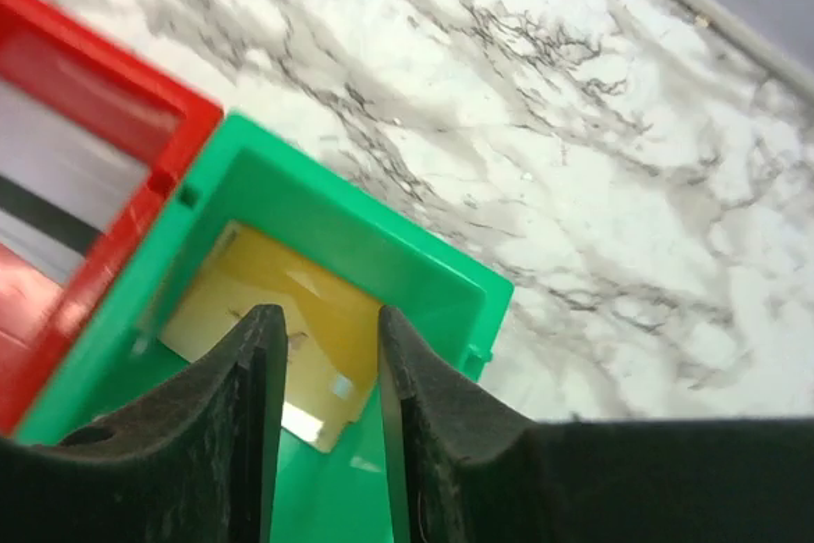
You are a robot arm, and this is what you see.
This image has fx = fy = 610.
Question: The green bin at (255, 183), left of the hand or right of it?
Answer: Left.

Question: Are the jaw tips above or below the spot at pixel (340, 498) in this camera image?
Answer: The jaw tips appear above the spot at pixel (340, 498) in the camera image.

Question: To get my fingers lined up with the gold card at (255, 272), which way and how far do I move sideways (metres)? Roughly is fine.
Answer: Just about 0.04 m left.

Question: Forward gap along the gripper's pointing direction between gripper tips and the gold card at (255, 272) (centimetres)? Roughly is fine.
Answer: Still 8 cm.

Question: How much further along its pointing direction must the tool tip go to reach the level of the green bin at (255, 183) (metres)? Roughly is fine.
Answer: Roughly 0.08 m ahead of the tips.

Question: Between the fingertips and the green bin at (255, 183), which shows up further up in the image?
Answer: The green bin at (255, 183) is further up in the image.

